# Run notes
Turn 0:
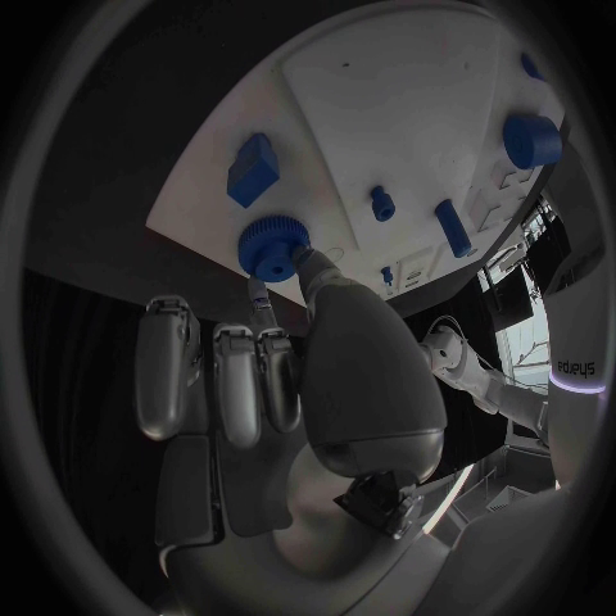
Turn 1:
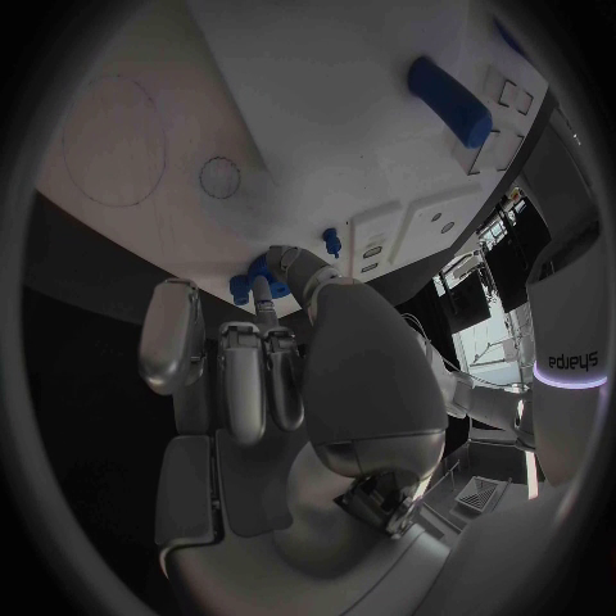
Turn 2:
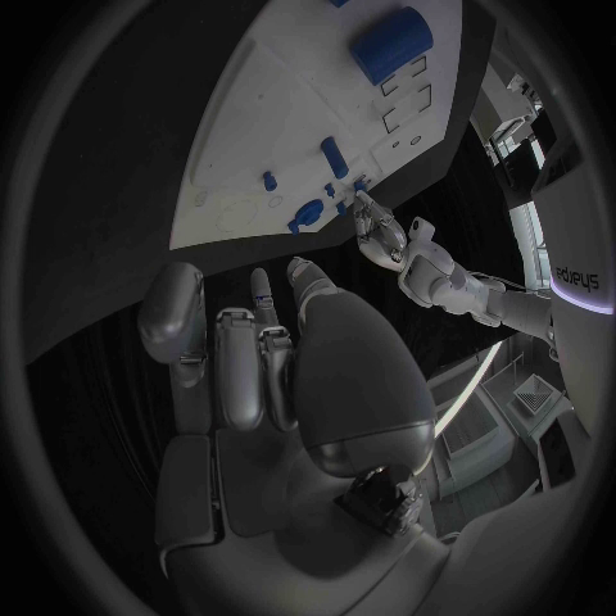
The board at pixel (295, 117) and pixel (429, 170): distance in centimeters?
Approx. 53 centimeters
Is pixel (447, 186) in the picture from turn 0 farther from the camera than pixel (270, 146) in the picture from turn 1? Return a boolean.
True
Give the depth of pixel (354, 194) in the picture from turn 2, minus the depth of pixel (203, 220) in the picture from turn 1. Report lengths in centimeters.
23 centimeters
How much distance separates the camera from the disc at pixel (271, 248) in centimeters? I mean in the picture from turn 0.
Approx. 12 centimeters
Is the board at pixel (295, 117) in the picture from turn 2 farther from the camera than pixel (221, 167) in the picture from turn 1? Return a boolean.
True
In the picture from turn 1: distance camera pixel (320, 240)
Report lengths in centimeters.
Approx. 16 centimeters
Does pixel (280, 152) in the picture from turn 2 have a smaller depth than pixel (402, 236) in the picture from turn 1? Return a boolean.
True
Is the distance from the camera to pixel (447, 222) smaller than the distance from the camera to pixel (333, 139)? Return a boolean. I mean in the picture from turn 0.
False
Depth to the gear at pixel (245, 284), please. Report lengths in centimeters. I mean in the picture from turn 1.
Approx. 16 centimeters
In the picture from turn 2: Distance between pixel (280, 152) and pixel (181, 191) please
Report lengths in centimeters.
Approx. 10 centimeters
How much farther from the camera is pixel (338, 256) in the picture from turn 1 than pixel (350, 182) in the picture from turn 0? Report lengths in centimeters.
7 centimeters
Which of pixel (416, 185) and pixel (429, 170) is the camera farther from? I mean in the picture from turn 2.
Pixel (416, 185)
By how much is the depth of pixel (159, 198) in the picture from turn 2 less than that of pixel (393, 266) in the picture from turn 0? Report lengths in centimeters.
10 centimeters
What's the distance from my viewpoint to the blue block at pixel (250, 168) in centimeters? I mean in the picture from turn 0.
Approx. 6 centimeters
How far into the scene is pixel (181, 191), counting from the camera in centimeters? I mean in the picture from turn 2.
Approx. 13 centimeters
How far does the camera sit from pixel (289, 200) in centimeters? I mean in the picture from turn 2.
Approx. 26 centimeters
